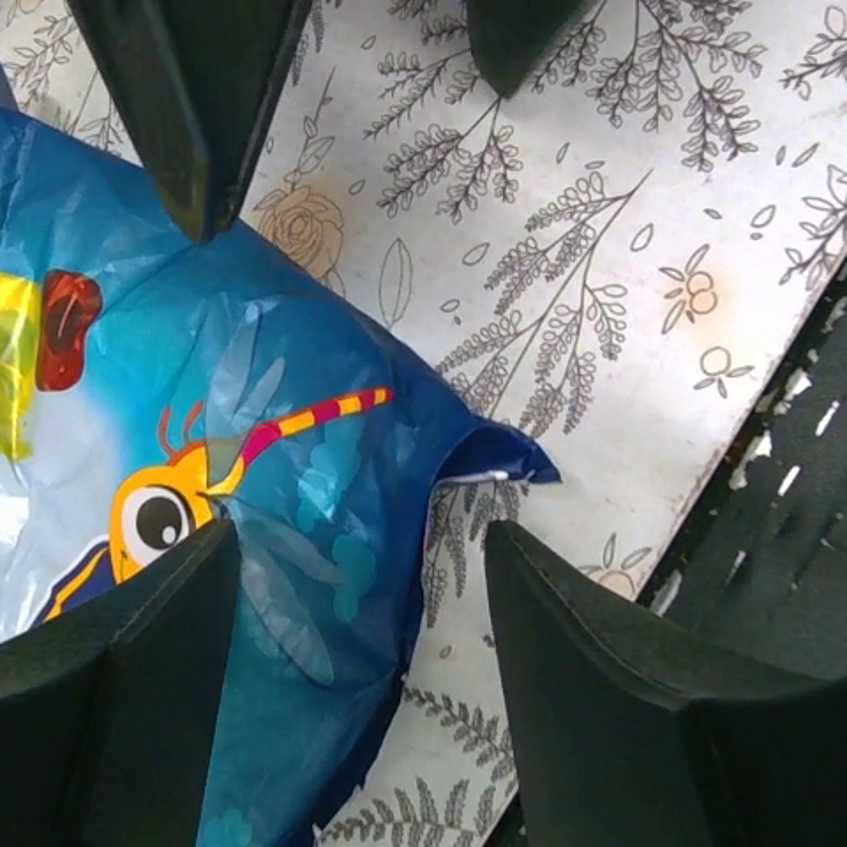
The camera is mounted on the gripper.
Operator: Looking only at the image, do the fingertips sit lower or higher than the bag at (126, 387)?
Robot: lower
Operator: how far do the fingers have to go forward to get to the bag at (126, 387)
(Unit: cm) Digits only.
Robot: 3.2
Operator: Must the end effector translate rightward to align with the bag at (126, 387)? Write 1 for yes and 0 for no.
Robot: 0
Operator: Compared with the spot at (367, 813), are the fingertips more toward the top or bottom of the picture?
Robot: top
